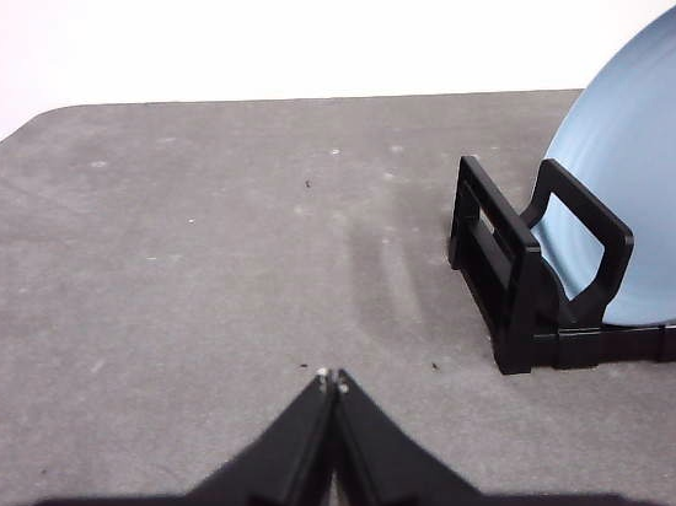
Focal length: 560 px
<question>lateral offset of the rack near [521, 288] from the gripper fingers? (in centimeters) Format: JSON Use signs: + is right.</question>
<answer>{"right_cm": 9.3}</answer>
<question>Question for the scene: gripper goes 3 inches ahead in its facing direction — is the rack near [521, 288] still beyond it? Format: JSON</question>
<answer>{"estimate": true}</answer>
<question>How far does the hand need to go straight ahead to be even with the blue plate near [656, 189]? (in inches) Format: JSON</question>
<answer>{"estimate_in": 8.4}</answer>
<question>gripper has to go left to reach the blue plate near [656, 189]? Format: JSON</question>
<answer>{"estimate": false}</answer>
